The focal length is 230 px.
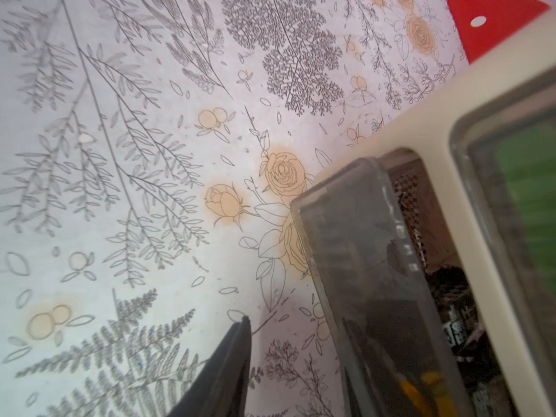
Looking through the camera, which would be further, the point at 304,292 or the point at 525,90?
the point at 304,292

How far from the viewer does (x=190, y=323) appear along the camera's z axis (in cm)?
11.9

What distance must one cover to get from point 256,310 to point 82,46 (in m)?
0.153

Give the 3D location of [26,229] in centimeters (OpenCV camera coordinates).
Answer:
(-10.3, 0.8, 10.3)

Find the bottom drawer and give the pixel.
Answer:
(353, 234)

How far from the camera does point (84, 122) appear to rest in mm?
115

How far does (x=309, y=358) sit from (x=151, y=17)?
0.652 ft

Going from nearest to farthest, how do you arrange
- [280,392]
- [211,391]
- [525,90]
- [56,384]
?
[525,90]
[211,391]
[56,384]
[280,392]

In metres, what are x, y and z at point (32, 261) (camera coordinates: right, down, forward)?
(-0.099, 0.020, 0.102)

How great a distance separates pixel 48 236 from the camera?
105mm

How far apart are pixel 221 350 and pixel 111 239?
73 millimetres

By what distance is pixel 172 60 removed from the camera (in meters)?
0.134

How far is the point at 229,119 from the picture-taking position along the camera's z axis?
0.459ft

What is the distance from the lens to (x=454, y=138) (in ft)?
0.184

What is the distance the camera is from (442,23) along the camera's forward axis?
24.5 centimetres

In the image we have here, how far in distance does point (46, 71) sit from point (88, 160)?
43mm

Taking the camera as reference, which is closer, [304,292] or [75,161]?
[75,161]

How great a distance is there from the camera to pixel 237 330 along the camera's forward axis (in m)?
0.091
